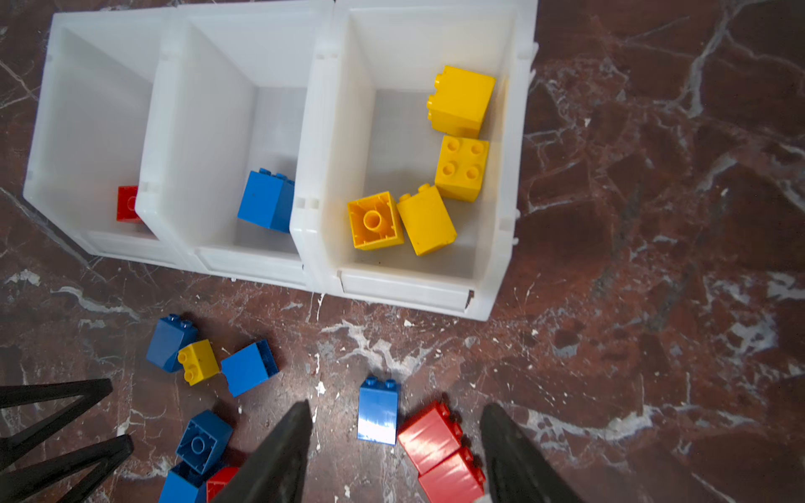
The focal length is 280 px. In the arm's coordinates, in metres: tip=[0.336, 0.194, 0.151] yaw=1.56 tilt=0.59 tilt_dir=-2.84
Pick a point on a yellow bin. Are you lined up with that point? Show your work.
Yellow bin: at (405, 289)
Where the gripper would land: (431, 334)
Offset right in the picture ≈ -0.014 m
Offset up in the picture ≈ 0.035 m
Picture right, in the arm's axes = (cos(yaw), sin(yaw)) = (cos(1.56), sin(1.56)) = (0.011, 1.000)
Picture up, in the arm's axes = (-sin(yaw), cos(yaw)) = (-1.000, 0.011)
Move = offset right · picture right + offset up · picture up = -0.014 · (0.011, 1.000) + 0.035 · (-1.000, 0.011) = (-0.035, -0.014) m
New position = tip + move = (0.336, 0.194) + (-0.035, -0.014) = (0.301, 0.180) m
Length of the move = √((-0.035)² + (-0.014)²) = 0.038 m
Lined up (within 0.02 m)? 0.038 ≥ 0.02, so no
